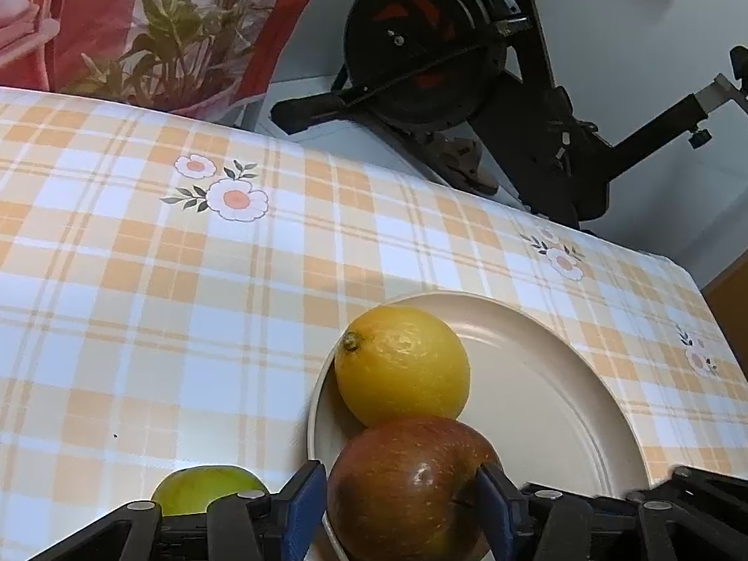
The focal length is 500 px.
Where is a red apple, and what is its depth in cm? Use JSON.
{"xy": [414, 498], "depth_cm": 15.0}
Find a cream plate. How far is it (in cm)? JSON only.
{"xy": [549, 390], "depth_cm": 29.0}
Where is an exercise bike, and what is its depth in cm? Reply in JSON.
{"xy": [475, 54], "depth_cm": 102.4}
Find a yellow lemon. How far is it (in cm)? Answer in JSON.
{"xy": [402, 366], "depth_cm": 18.9}
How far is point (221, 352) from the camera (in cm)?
22.1
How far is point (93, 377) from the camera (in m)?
0.18
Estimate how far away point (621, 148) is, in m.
0.96
